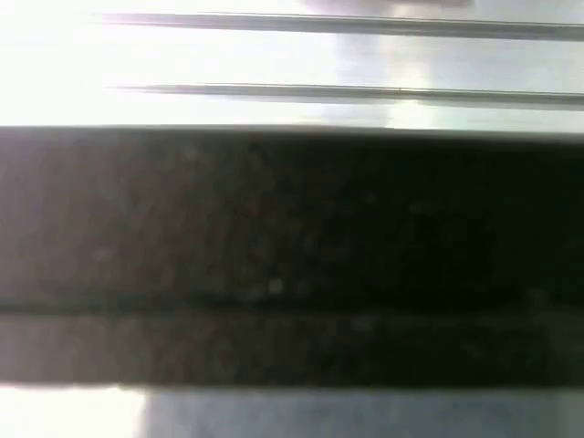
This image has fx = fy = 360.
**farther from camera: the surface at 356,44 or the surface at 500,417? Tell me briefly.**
Looks like the surface at 356,44.

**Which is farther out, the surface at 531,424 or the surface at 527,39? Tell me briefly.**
The surface at 527,39 is further away.

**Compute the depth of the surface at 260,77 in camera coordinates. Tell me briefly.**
It's 19.4 centimeters away.

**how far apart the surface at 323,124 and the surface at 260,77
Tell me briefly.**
Straight line: 4.3 centimeters.

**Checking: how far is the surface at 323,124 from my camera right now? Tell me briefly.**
It's roughly 19.3 centimeters from the lens.

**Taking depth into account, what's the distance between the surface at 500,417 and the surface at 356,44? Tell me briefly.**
~19.9 centimeters

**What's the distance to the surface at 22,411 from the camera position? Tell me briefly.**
Its depth is about 15.8 centimeters.

